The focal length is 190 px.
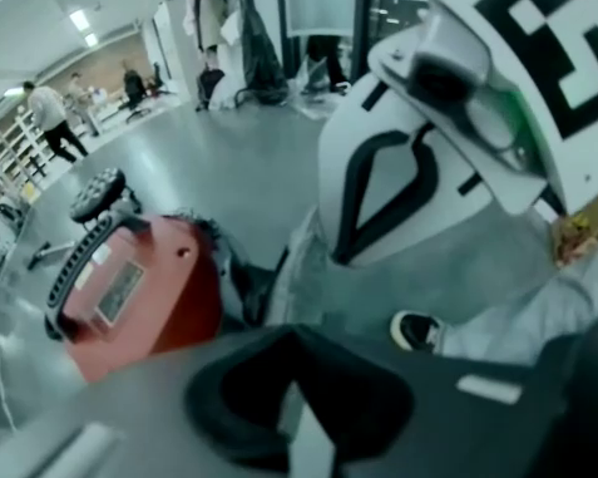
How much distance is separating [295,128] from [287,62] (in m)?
1.016

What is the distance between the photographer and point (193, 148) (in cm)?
121.2

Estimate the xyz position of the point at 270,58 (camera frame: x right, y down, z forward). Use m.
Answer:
(-0.268, -1.795, 1.421)

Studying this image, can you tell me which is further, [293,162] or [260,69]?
[260,69]

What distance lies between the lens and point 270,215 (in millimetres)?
772

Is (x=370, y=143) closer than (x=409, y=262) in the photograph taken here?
Yes

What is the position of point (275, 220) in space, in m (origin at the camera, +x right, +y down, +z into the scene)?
(-0.096, -0.076, 0.754)

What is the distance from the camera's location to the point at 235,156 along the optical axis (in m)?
1.083

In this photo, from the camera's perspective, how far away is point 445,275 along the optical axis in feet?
1.834

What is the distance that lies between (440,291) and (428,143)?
641 mm

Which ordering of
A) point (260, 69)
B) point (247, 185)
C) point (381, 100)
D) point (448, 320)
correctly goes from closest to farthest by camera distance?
point (381, 100) < point (448, 320) < point (247, 185) < point (260, 69)

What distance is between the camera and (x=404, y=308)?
50.6 cm

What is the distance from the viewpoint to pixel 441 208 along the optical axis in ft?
0.269

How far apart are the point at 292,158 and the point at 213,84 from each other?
167.6 cm

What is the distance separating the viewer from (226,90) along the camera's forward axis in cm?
161.4

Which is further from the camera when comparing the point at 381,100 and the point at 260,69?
the point at 260,69

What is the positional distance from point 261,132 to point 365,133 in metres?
1.437

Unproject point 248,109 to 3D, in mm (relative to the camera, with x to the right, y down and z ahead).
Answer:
(-493, -1296, 1625)

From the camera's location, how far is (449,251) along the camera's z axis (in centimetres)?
61.0

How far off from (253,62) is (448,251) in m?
2.187

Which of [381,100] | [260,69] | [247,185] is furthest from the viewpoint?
[260,69]

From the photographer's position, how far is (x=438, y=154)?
0.244ft

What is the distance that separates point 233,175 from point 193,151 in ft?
1.812
